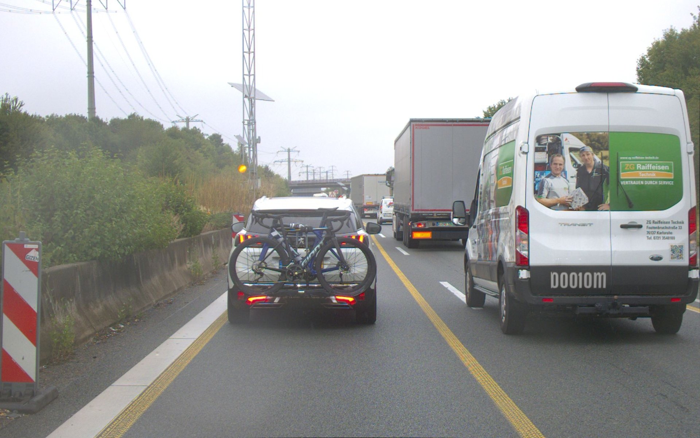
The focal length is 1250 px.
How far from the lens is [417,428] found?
27.6 feet

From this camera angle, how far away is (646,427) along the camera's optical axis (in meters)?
8.55

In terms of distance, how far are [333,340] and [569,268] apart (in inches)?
107

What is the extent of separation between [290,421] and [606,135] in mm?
5651

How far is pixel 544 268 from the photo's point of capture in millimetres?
12861

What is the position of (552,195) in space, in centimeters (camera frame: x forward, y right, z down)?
(1285, 211, -20)

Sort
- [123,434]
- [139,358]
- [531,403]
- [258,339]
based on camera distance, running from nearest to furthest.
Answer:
[123,434]
[531,403]
[139,358]
[258,339]

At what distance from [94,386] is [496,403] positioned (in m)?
3.28

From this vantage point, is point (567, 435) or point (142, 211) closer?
point (567, 435)

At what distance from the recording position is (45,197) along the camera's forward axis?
1479 cm

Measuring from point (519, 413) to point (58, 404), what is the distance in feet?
11.1

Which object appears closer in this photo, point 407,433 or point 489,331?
point 407,433

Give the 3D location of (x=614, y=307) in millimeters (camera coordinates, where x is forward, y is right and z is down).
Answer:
(12703, 2708, 941)

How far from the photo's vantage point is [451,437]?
8.15 metres

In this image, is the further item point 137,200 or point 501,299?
point 501,299

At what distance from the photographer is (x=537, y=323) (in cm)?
1342

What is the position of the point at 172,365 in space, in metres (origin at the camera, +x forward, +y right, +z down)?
(11.51, -1.61, 1.38)

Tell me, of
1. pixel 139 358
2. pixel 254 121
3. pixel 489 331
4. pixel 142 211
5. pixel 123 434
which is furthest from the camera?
pixel 254 121

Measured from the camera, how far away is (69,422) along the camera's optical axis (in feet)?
28.2

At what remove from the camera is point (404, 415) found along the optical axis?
352 inches

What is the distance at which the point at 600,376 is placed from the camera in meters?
10.9

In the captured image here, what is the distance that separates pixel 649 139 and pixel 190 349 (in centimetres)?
516

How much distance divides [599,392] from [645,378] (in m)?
0.94
